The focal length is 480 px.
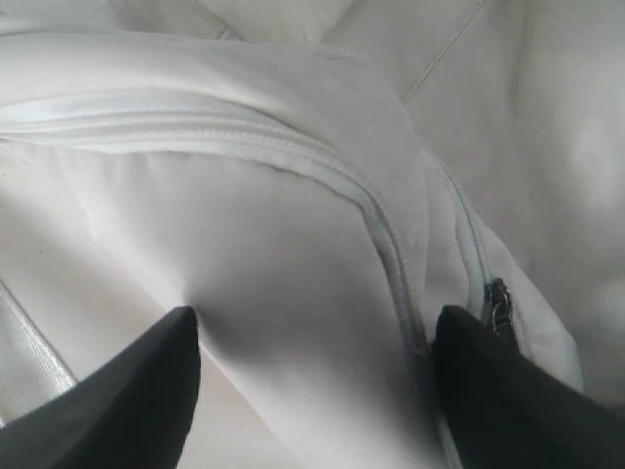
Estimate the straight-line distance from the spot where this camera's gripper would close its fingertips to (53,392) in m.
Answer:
0.12

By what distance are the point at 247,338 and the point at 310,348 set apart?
0.01 meters

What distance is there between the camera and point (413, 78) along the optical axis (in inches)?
11.74

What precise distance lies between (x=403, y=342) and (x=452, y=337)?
11 millimetres

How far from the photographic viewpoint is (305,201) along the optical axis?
0.10m

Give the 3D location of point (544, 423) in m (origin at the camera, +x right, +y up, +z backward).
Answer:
(0.034, -0.030, -0.070)

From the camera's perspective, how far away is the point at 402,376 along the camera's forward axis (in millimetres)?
105

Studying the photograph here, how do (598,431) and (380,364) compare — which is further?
(380,364)

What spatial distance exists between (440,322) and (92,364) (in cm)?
13.0

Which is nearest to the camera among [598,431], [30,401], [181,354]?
[598,431]

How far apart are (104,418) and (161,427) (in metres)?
0.03

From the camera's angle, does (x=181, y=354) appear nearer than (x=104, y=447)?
No

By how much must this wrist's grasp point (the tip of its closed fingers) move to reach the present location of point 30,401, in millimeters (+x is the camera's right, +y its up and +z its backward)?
(-106, -39, -62)

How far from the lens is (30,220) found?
6.55 inches

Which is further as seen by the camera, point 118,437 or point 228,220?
point 228,220

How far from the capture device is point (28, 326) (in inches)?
7.01

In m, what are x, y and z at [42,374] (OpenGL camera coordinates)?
(-0.100, -0.060, -0.181)

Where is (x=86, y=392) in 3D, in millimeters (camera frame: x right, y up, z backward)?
(-37, -29, -80)

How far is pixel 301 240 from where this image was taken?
0.339 feet

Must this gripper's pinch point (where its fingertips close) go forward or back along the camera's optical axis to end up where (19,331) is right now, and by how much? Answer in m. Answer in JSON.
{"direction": "forward", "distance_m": 0.058}

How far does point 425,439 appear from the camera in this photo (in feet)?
0.34

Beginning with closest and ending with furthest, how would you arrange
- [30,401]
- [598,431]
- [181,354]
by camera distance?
[598,431] < [181,354] < [30,401]

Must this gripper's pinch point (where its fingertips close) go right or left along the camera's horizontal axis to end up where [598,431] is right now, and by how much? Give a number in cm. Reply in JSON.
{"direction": "right", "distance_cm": 3.8}

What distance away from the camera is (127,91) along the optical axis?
115 mm

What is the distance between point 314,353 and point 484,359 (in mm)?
35

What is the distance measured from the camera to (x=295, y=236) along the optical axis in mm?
103

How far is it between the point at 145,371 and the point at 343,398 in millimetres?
42
